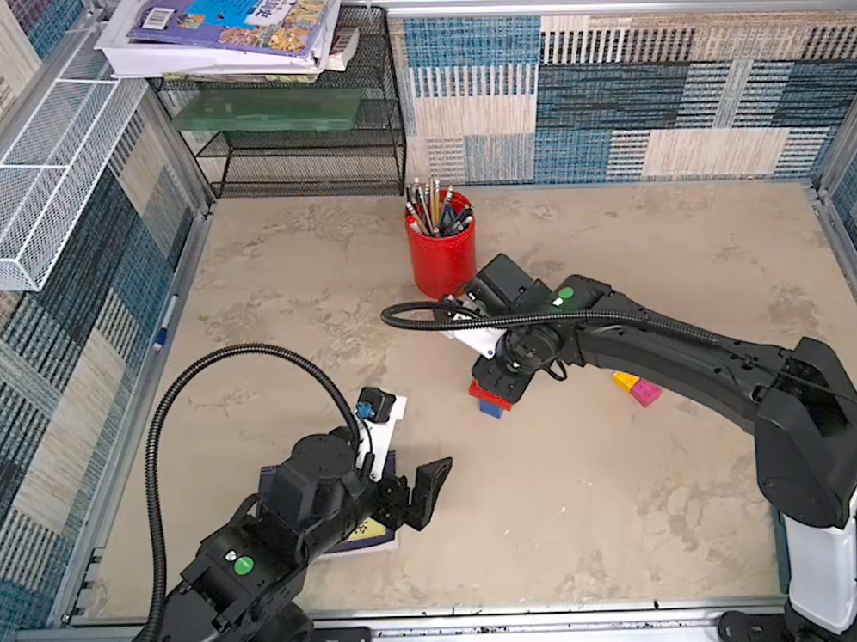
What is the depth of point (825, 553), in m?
0.573
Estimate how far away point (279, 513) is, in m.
0.587
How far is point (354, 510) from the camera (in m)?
0.662
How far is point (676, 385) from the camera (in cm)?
56.5
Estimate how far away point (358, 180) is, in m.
1.258
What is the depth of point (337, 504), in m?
0.614
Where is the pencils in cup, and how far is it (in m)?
(433, 210), 1.023 m
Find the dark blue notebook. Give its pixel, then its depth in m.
(372, 531), 0.826 m
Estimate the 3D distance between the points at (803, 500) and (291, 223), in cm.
94.7
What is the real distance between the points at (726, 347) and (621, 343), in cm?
9.1
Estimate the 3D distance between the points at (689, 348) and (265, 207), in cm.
91.7
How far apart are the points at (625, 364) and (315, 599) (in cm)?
51.4
